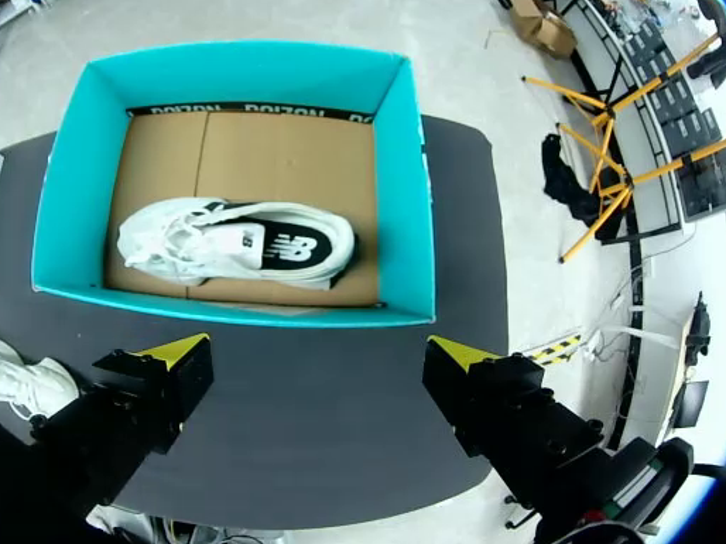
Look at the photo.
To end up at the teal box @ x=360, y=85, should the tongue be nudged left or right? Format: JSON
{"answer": "right"}

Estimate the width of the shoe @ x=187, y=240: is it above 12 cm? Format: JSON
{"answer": false}

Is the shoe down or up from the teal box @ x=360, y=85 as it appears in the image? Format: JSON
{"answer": "down"}

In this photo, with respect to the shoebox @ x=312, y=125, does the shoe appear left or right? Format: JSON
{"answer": "left"}

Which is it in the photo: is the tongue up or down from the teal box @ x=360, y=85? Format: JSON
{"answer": "down"}

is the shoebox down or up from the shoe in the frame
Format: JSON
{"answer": "up"}

